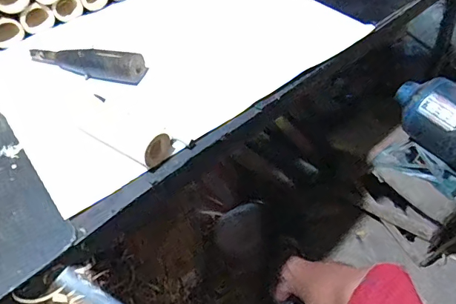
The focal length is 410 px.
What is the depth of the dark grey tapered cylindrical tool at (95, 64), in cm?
71.7
